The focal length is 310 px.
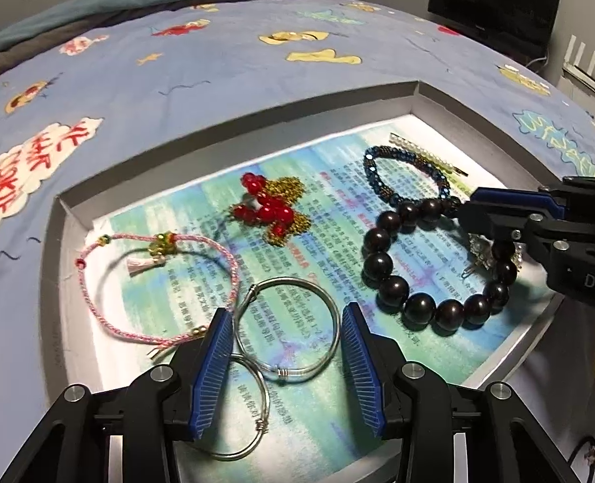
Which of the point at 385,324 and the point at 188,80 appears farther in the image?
the point at 188,80

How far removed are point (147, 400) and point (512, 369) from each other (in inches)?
4.75

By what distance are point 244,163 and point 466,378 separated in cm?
18.0

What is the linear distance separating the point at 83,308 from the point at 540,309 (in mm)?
247

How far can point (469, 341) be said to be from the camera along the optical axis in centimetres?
12.4

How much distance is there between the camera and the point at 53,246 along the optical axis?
0.410 feet

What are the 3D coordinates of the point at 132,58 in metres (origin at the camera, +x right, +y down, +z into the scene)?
(-0.272, -0.303, 0.385)

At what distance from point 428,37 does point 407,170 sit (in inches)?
22.04

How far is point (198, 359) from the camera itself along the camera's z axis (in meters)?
0.085

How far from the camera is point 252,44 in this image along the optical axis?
1.289 ft

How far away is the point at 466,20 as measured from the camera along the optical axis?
105.7 cm

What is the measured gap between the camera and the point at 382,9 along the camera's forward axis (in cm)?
74.7

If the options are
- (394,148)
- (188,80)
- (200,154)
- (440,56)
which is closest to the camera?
(200,154)

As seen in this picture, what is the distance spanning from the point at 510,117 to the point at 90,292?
0.441 m

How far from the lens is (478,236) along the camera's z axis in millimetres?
155

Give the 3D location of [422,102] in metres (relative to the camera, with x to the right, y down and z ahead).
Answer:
(0.110, -0.121, 0.232)

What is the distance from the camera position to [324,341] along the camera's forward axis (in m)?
0.128

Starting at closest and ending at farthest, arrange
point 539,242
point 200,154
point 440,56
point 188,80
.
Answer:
point 539,242 < point 200,154 < point 188,80 < point 440,56

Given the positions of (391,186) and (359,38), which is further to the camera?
(359,38)

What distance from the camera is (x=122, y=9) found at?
0.628m

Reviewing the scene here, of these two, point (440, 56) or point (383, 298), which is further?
point (440, 56)

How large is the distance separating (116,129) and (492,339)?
12.77 inches

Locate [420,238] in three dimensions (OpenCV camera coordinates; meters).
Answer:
(0.069, -0.002, 0.163)
